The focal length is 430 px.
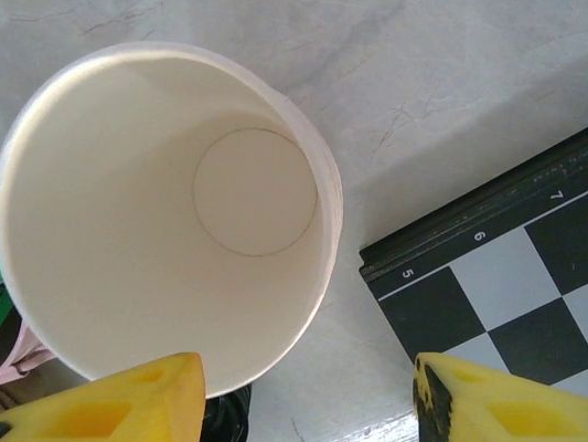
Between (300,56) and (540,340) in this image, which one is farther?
(300,56)

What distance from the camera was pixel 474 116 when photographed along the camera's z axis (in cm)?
24.1

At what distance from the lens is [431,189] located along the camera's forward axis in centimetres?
25.1

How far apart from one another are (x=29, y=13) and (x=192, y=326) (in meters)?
0.243

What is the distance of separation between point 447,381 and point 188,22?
0.250 meters

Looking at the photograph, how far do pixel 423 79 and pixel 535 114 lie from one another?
6.5cm

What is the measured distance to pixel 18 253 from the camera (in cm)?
11.4

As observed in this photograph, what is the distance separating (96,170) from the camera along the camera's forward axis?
0.138 m

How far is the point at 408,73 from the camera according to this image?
0.243 metres

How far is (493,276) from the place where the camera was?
0.214 m

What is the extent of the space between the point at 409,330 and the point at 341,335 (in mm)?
59

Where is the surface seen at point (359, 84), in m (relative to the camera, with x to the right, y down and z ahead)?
(0.038, -0.079, 0.248)

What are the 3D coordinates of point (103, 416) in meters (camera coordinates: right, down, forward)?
(-0.032, 0.033, 0.073)

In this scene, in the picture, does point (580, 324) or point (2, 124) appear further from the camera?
point (2, 124)

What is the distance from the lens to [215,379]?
4.63 inches

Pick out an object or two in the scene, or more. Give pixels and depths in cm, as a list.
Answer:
- chessboard mat [548,276]: 21.0 cm

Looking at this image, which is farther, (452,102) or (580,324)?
(452,102)

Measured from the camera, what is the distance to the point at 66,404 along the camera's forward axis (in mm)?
71
